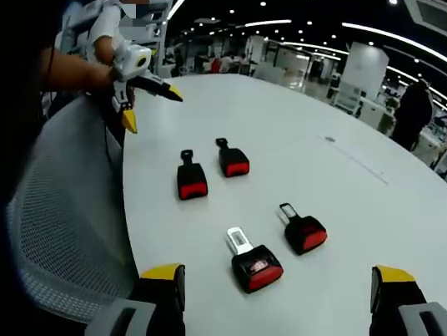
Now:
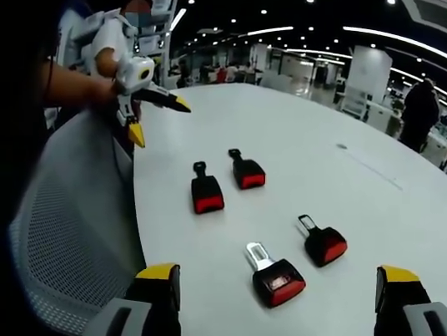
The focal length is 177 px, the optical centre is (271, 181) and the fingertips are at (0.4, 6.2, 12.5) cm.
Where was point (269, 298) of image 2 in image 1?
[247, 283]
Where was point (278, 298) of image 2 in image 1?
[255, 283]
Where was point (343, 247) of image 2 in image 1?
[322, 236]
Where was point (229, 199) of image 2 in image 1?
[213, 186]
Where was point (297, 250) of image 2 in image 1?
[276, 237]
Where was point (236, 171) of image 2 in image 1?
[222, 160]
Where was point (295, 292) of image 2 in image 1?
[273, 277]
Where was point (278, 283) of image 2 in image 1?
[256, 268]
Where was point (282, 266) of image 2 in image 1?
[260, 251]
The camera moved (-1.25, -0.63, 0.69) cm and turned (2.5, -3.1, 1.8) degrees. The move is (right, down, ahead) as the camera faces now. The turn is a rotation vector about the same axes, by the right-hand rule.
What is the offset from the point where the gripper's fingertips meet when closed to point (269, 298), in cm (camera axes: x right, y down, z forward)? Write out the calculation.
Match in image 1: (247, 283)
Lens distortion: too large to triangulate
Depth ~ 16.4 cm
Right of the camera ~ -0.2 cm
Down from the camera ~ 12.8 cm
Offset = (right, down, depth) - fingertips = (-0.2, 12.8, 16.4) - (0.4, 6.2, 12.5) = (-0.6, 6.6, 3.9) cm
Between the fingers? no
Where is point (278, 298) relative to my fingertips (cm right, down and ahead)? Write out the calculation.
Match in image 1: (255, 283)
Lens distortion: too large to triangulate
Depth ~ 16.5 cm
Right of the camera ~ 0.7 cm
Down from the camera ~ 12.9 cm
Offset = (right, down, depth) - fingertips = (0.7, 12.9, 16.5) - (0.4, 6.2, 12.5) = (0.3, 6.7, 4.0) cm
Between the fingers? no
